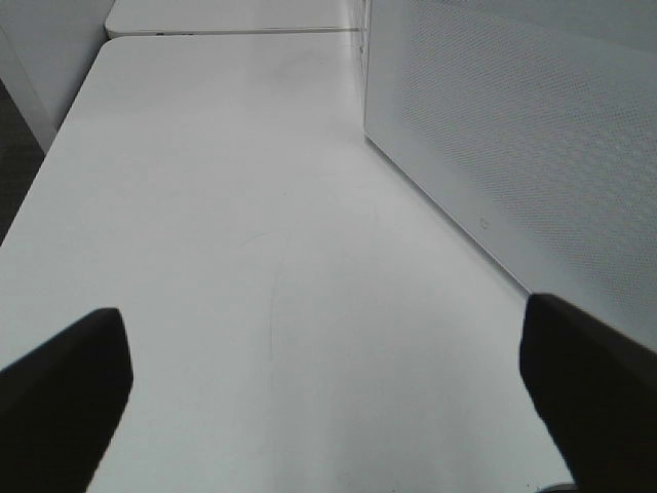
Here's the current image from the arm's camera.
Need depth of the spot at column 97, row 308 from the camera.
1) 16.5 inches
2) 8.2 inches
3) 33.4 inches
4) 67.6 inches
1
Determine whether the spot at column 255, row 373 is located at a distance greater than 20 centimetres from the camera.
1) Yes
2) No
1
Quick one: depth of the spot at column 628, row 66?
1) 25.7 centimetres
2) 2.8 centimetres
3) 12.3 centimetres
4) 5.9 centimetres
1
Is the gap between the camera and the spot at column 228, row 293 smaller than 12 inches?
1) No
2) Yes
1
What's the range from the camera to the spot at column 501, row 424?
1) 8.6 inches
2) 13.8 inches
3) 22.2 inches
2
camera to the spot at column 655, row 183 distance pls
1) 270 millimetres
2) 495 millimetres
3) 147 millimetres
1
